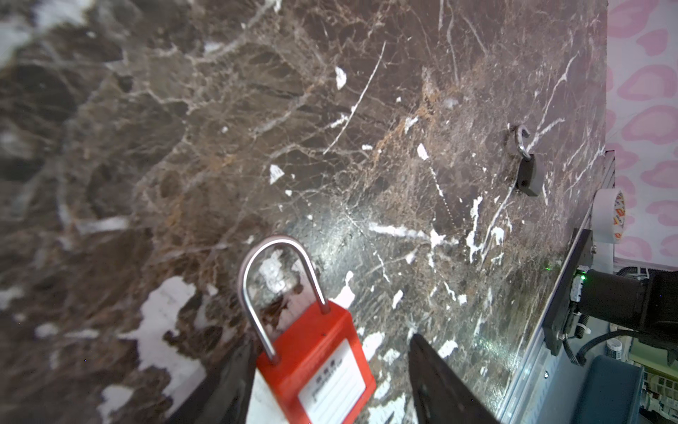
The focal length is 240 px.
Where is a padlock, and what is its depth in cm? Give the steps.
Pixel: (314, 367)
Edges: (263, 347), (350, 314)
Size in the image = √((350 - 263)² + (347 - 314)²) = 93 px
Actual size ≈ 3.7 cm
Distance = focal length × actual size / size in the image = 240 × 3.7 / 93 = 9.5 cm
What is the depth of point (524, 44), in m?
0.210
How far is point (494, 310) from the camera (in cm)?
23.0
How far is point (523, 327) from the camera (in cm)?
28.1
